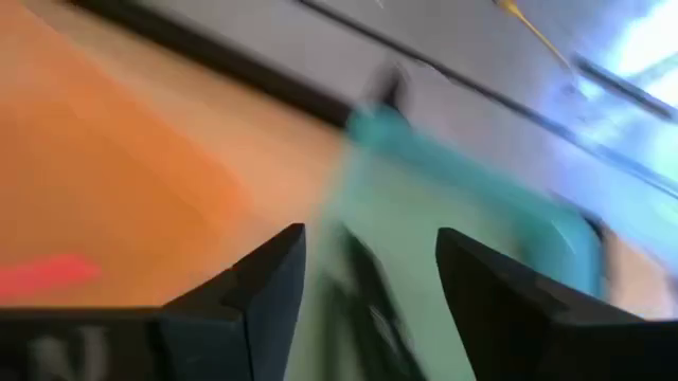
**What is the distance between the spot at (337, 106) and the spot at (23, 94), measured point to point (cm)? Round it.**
21 centimetres.

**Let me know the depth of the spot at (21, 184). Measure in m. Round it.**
0.20 metres.

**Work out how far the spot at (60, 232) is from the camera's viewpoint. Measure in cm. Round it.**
19 centimetres.

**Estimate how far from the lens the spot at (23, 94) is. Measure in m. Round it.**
0.21 metres.

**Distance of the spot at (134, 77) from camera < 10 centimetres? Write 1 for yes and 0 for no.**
0

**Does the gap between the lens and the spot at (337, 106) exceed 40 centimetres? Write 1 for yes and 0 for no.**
0

